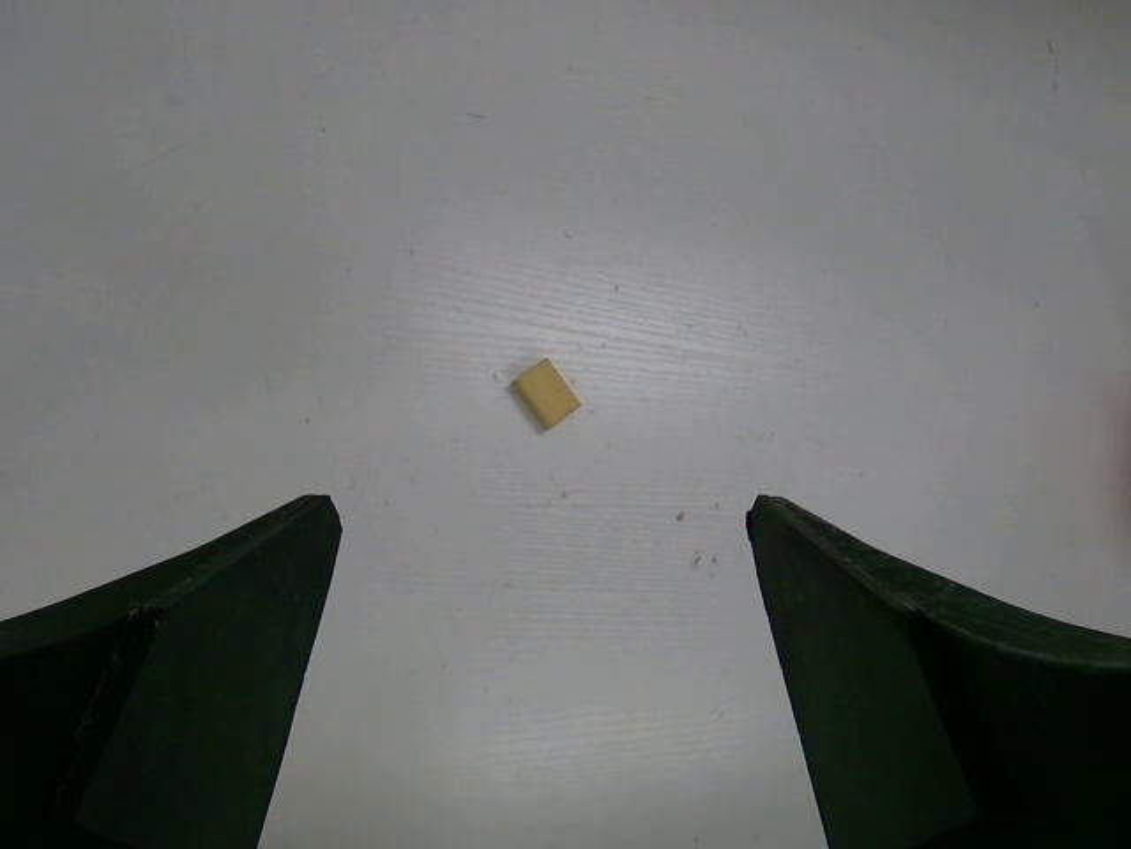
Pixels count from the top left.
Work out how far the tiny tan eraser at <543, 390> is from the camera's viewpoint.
14.4 inches.
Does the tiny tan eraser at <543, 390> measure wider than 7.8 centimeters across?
No.
